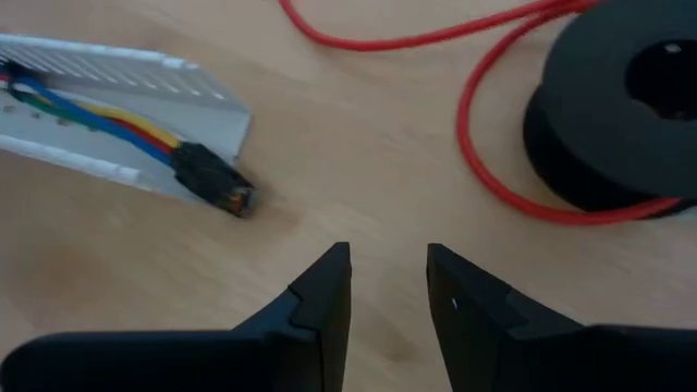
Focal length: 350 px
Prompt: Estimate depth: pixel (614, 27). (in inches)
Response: 4.0 in.

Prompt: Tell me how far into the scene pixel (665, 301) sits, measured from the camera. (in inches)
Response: 4.6 in.

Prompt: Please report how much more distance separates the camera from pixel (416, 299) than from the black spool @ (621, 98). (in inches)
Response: 1.6 in.

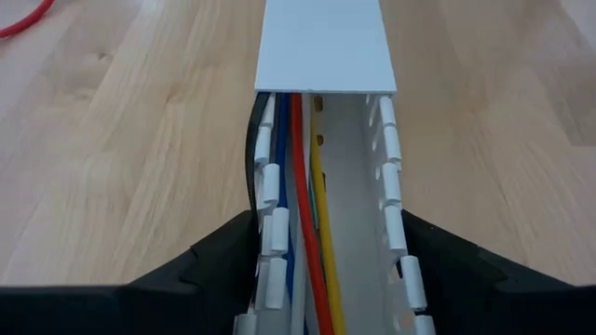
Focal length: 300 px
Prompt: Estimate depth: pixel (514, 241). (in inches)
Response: 5.1 in.

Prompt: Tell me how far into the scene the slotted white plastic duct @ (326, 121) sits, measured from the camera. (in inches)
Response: 6.4 in.

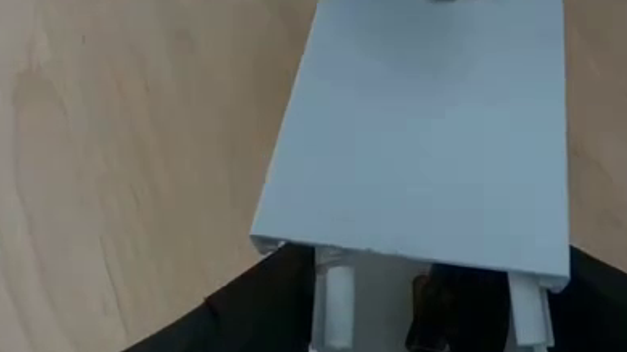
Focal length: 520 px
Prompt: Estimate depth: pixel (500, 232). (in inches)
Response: 2.9 in.

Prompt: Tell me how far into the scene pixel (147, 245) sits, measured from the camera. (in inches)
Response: 5.8 in.

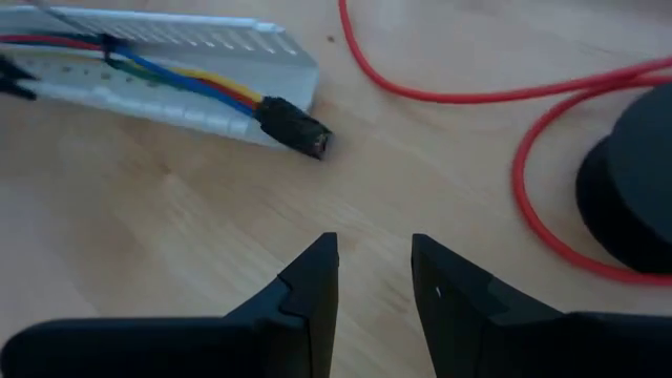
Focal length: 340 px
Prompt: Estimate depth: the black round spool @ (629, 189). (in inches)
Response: 4.1 in.

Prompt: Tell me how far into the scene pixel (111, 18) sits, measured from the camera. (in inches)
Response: 8.0 in.

